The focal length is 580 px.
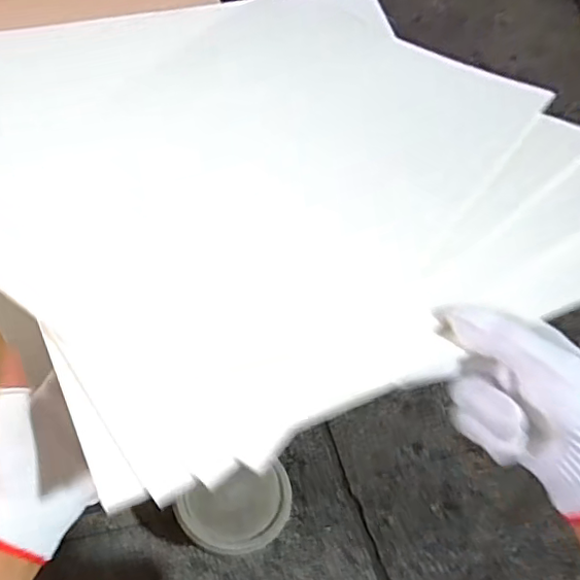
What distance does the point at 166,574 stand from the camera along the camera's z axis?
132.5cm

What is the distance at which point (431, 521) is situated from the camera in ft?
4.974

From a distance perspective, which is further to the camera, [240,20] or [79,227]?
[240,20]

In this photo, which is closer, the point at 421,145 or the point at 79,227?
the point at 79,227

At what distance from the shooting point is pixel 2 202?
0.412 metres

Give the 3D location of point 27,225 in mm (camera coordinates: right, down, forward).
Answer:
(-191, -47, 407)

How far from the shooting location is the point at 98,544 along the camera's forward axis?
1.313 m

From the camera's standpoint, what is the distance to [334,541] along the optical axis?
4.742 ft

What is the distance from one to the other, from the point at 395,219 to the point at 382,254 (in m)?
0.031

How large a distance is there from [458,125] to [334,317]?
20.1cm

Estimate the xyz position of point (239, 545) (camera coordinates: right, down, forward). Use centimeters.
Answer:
(-10.9, 56.3, 120.6)

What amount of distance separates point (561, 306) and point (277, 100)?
27.1cm

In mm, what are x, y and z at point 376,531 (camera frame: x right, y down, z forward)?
(222, 631, 1491)

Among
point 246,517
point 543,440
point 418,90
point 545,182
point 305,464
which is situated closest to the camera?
point 543,440

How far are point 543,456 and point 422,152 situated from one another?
9.33 inches

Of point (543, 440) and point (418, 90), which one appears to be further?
point (418, 90)

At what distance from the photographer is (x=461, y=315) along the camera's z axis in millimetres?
370

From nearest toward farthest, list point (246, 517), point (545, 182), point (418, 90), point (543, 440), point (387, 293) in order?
point (543, 440) < point (387, 293) < point (545, 182) < point (418, 90) < point (246, 517)

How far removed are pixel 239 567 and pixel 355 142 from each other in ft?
3.953

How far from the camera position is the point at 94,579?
1280mm

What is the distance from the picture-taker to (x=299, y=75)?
0.523 meters

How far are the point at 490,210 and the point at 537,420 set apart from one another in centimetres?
15.4

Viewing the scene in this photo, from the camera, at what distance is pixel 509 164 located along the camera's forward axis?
469 mm
